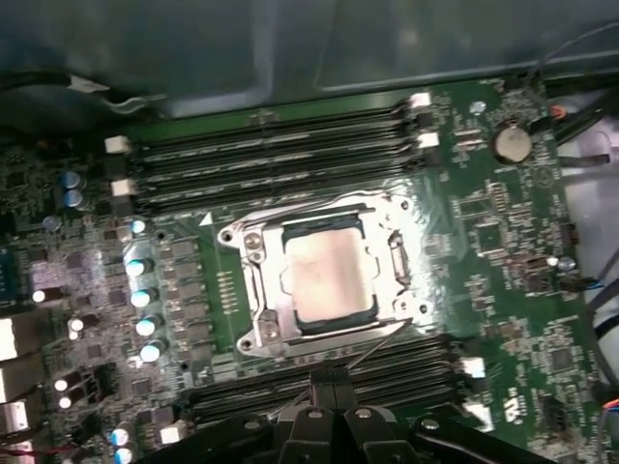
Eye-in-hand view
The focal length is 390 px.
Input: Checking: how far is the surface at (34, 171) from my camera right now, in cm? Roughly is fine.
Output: 19 cm.
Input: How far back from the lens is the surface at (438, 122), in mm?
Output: 209 mm.
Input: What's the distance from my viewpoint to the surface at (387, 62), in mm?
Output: 178 mm.
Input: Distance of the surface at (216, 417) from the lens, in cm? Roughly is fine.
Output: 19 cm.
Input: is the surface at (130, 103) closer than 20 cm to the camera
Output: Yes.
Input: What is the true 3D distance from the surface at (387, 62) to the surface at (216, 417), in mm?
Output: 188 mm.
